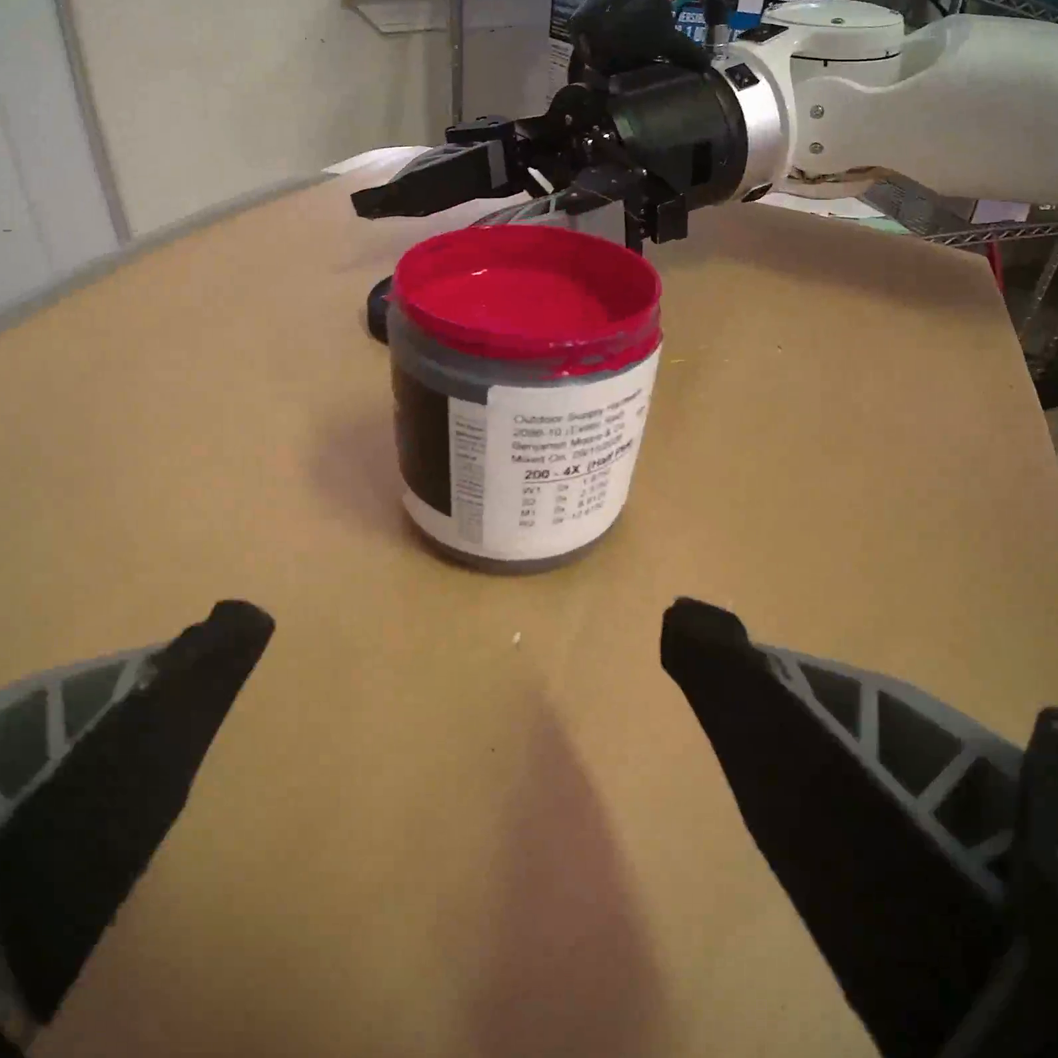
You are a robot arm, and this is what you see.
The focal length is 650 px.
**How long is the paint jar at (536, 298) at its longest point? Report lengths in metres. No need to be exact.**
0.10 m

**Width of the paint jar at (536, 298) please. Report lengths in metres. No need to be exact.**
0.06 m

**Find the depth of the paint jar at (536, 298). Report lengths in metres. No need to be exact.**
0.18 m

